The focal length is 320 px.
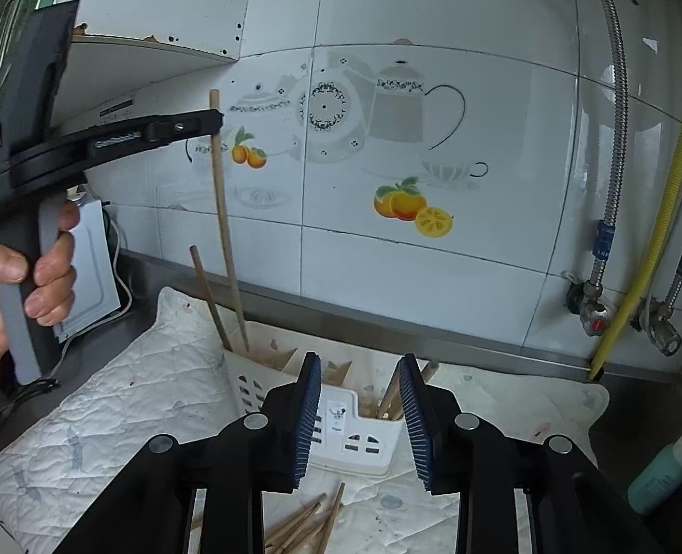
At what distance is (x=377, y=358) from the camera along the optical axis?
31.9cm

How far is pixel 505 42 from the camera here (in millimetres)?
255

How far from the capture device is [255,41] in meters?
0.356

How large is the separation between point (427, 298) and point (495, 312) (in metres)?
0.093

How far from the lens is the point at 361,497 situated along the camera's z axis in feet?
0.952

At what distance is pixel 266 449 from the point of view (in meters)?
0.072

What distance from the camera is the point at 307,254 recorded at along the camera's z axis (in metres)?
0.451

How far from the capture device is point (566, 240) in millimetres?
311

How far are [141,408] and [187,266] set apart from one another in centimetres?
28.0

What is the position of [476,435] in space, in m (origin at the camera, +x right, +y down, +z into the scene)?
(0.035, 0.041, 0.070)

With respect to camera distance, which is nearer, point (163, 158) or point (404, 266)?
point (404, 266)

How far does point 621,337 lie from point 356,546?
424 mm

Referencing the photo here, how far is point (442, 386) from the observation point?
1.311ft

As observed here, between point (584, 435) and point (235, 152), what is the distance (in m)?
0.685

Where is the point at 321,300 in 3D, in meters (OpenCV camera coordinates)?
(-0.029, 0.035, 0.472)

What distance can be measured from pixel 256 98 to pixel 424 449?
17.99 inches

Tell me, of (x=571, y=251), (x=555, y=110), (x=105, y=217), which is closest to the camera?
(x=555, y=110)

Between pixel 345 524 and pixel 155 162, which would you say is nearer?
pixel 345 524

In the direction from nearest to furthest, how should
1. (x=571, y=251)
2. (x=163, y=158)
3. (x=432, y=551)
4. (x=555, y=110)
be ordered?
1. (x=432, y=551)
2. (x=555, y=110)
3. (x=571, y=251)
4. (x=163, y=158)

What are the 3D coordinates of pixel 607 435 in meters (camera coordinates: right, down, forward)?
(0.421, 0.252, 0.325)

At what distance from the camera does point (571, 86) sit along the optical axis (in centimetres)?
24.3

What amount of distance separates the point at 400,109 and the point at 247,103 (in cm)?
22.1

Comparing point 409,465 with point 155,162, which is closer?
point 409,465
